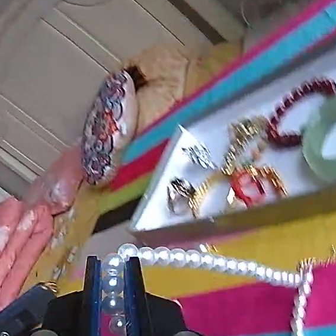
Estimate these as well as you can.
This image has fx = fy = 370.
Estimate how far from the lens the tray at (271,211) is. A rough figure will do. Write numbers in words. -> Twenty-five centimetres.
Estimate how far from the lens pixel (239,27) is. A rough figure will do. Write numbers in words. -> One hundred thirteen centimetres.
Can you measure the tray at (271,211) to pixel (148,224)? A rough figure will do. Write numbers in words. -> Eighteen centimetres.
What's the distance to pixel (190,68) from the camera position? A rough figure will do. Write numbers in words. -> One hundred eighteen centimetres.
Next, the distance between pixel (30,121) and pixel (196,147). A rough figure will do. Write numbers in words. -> One hundred fifty-two centimetres.
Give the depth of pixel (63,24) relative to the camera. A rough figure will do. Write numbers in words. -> One hundred twenty-eight centimetres.
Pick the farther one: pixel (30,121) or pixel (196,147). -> Pixel (30,121).
